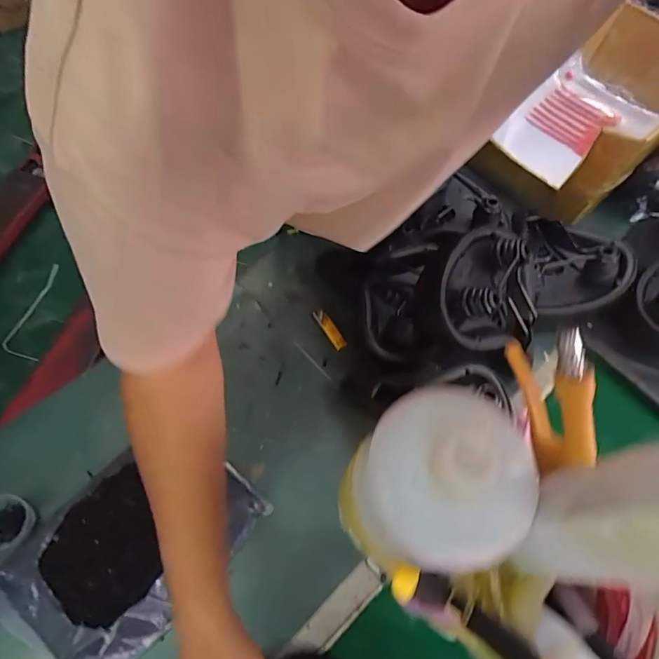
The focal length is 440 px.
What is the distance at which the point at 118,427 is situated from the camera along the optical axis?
0.714 meters

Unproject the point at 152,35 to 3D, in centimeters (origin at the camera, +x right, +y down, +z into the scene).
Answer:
(-7.0, -11.7, 17.4)

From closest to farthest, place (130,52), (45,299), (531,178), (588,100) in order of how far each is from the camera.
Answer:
(130,52) → (531,178) → (588,100) → (45,299)

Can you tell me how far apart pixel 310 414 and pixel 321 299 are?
0.201 metres

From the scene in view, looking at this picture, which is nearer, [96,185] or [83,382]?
[96,185]

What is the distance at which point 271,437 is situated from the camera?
0.680m

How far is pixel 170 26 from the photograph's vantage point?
0.174 meters

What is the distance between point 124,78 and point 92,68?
14mm

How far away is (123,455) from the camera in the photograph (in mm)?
633

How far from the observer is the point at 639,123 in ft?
3.360

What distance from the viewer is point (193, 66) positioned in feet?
0.610

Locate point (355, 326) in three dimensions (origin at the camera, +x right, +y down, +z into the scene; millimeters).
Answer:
(44, -5, 747)

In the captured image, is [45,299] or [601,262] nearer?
[601,262]

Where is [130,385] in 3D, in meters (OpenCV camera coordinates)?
(-0.175, 0.049, 0.384)

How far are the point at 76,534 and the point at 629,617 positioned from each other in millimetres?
611

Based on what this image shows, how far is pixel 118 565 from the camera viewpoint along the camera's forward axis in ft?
1.956

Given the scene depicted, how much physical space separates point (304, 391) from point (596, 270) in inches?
20.99

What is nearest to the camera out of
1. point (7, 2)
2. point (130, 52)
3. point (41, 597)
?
point (130, 52)

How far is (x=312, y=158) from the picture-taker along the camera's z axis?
233 millimetres

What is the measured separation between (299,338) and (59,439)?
1.279 ft

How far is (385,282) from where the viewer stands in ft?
2.513

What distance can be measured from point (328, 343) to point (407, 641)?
484 millimetres
